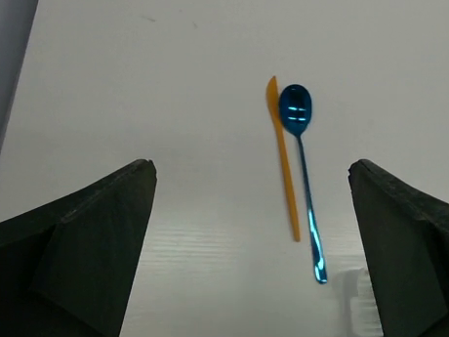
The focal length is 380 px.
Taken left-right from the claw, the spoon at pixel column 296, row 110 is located 0.038 m to the right.
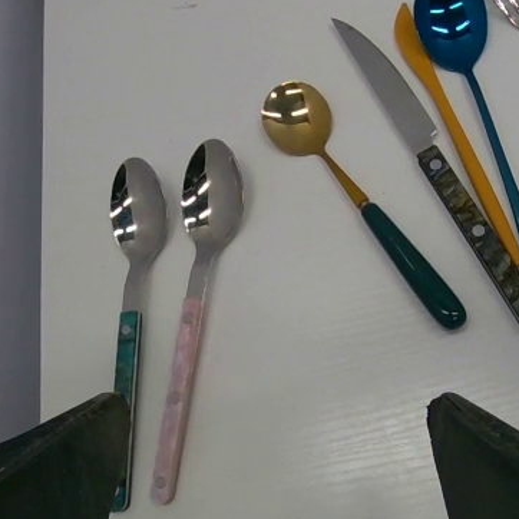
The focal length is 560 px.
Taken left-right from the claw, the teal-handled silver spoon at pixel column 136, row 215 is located 0.091 m to the left.
